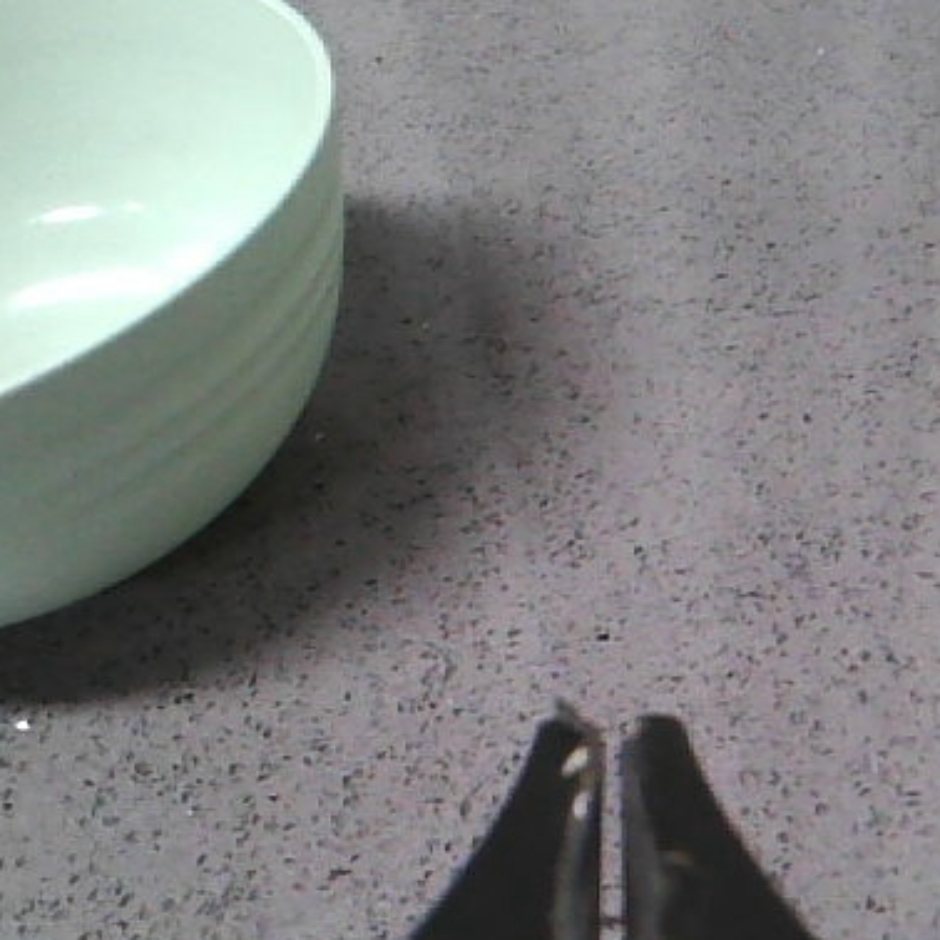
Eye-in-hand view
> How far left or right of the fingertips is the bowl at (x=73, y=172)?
Left 14.8 centimetres.
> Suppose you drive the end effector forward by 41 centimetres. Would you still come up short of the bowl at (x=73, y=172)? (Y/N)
N.
